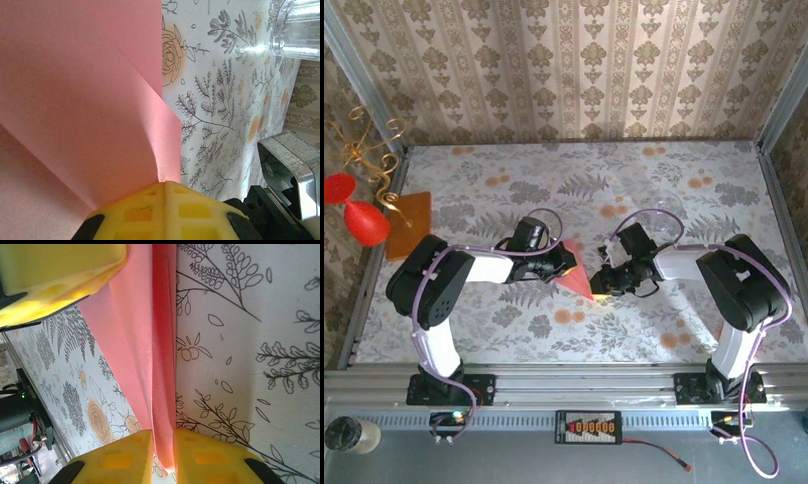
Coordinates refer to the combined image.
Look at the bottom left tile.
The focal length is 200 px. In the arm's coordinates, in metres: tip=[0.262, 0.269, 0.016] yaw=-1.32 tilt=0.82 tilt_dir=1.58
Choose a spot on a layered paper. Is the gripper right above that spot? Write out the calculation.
Layered paper: pixel (162, 369)
Where the gripper would land: (164, 438)
Gap right in the picture ≈ -0.002 m
Gap up in the picture ≈ 0.033 m
Picture right, in the arm's axes = (cos(yaw), sin(yaw)) = (cos(-1.32), sin(-1.32)) = (0.248, -0.969)
Picture up, in the arm's axes = (-sin(yaw), cos(yaw)) = (0.969, 0.248)
Move = gap right * picture right + gap up * picture up = -0.002 * (0.248, -0.969) + 0.033 * (0.969, 0.248) = (0.031, 0.010) m
New position = tip + move = (0.262, 0.269) + (0.031, 0.010) = (0.293, 0.279) m
Length of the move = sqrt(0.031^2 + 0.010^2) = 0.033 m
Lined up (within 0.02 m)? 0.033 >= 0.02, so no
